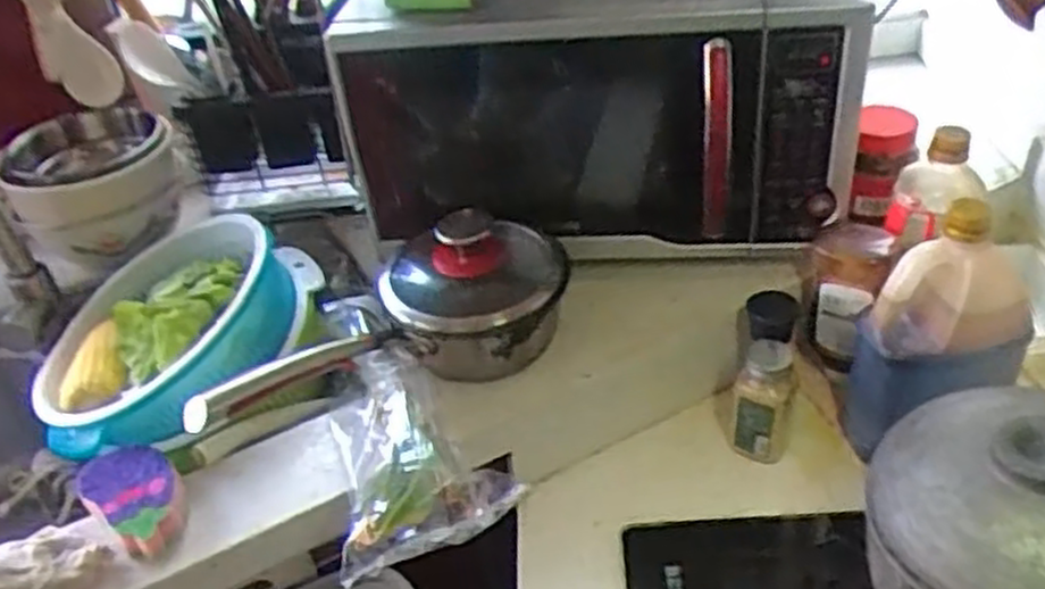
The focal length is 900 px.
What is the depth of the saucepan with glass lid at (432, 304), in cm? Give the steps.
Endpoints: (184, 431), (486, 213)
Physical span ≈ 34.2 cm
Span in the image = sqrt((486 - 184)^2 + (431 - 213)^2) = 372 px
Distance = focal length * physical span / span in the image = 900 * 34.2 / 372 = 82.7 cm
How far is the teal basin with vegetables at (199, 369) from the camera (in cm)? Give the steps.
Endpoints: (47, 445), (283, 262)
Physical span ≈ 30.3 cm
Span in the image = sqrt((283 - 47)^2 + (445 - 262)^2) = 299 px
Distance = focal length * physical span / span in the image = 900 * 30.3 / 299 = 91.2 cm
